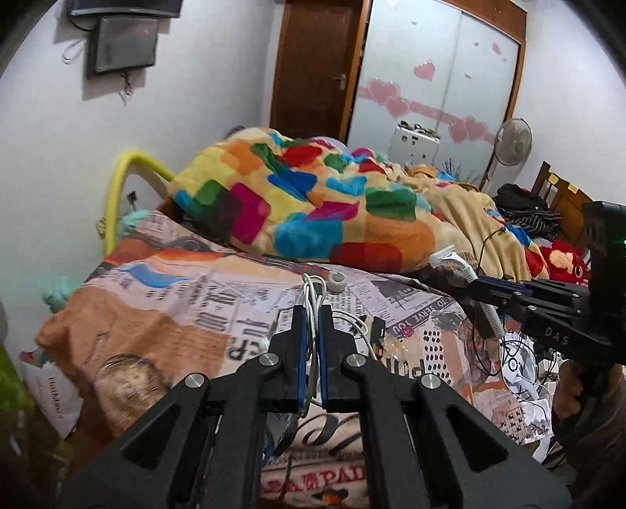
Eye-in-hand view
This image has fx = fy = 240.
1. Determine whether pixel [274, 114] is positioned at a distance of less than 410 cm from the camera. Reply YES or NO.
YES
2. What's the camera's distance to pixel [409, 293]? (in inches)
approximately 18.9 in
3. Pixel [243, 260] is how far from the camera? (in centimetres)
approximately 49.9 cm
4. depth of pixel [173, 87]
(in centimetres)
approximately 100.8 cm
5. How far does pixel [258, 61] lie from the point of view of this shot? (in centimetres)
approximately 188.0 cm
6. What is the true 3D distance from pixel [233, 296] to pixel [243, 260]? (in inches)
approximately 3.9 in
